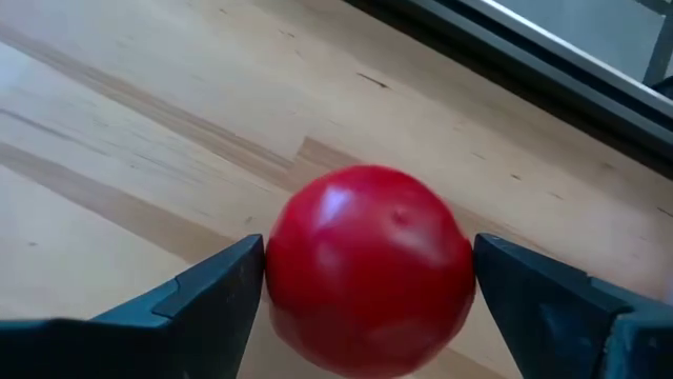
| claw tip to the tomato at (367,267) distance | 20 millimetres |
